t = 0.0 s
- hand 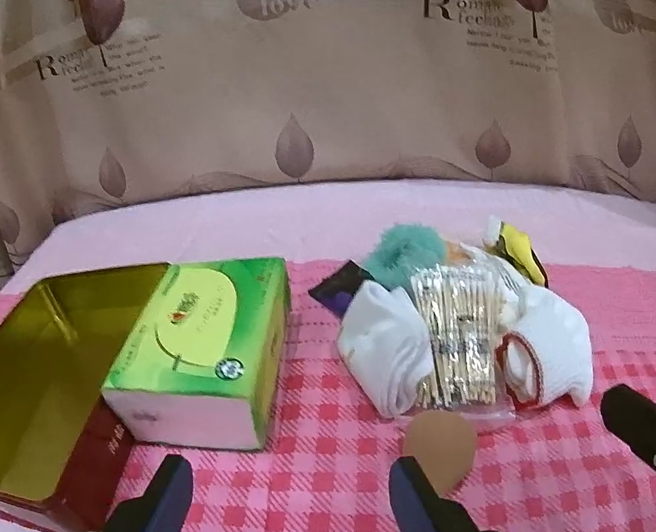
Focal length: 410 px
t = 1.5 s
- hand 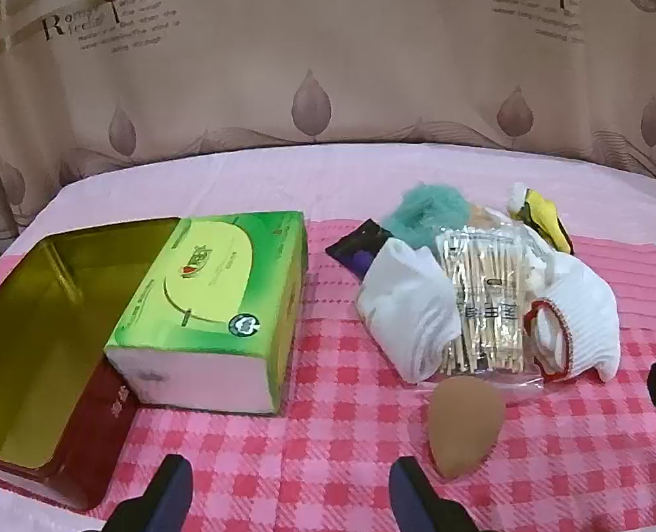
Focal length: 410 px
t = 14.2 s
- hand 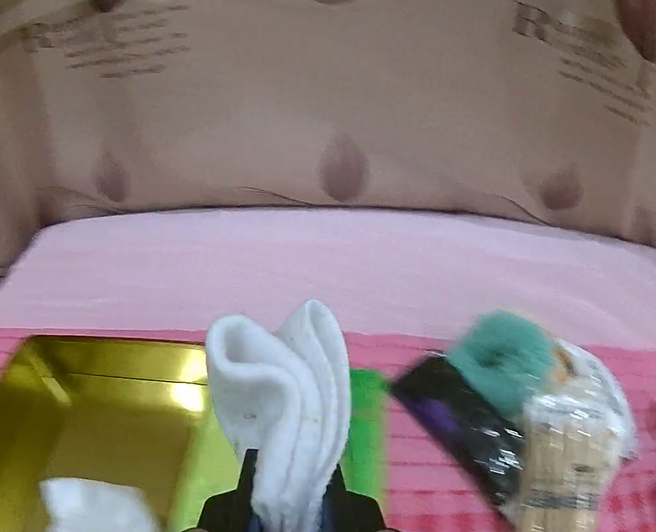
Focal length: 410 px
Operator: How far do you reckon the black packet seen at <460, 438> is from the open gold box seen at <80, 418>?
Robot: It's about 276 mm.
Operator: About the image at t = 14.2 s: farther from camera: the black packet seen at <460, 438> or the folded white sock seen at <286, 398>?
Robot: The black packet is deeper.
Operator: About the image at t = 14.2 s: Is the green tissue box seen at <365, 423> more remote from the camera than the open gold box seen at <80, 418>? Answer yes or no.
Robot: No
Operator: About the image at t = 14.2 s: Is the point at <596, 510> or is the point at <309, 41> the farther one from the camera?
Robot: The point at <309, 41> lies farther out.
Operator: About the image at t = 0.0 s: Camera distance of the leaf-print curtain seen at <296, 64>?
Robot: That's 491 mm.
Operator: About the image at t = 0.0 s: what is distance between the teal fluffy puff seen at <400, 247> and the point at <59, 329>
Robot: Straight line: 349 mm.
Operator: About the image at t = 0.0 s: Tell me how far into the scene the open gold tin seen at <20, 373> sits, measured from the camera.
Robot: Close to 299 mm.
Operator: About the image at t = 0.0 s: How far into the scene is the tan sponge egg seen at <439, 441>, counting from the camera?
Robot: Approximately 203 mm.
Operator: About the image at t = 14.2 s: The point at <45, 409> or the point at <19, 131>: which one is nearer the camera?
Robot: The closer one is the point at <45, 409>.
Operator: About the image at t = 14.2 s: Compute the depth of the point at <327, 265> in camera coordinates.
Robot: About 401 mm.
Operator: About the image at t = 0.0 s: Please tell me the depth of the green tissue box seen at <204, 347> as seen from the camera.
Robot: The depth is 222 mm.
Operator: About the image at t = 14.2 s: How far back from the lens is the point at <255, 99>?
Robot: 413 mm, roughly.
